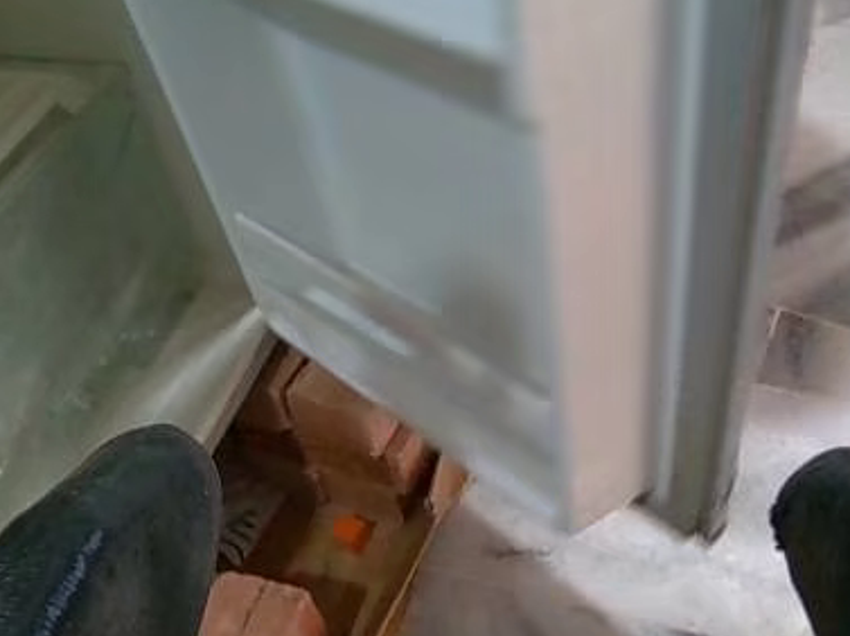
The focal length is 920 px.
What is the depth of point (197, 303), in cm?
89.9
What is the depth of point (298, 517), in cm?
103.0
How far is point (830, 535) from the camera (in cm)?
9.3
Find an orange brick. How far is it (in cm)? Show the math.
Pixel: (334, 416)
Endpoints: (287, 389), (381, 451)
Size in pixels = √((381 - 287)² + (451 - 389)²) = 113 px
Real size ≈ 11.0 cm
Depth = focal length · real size / size in pixels = 920 · 11.0 / 113 = 89.6 cm
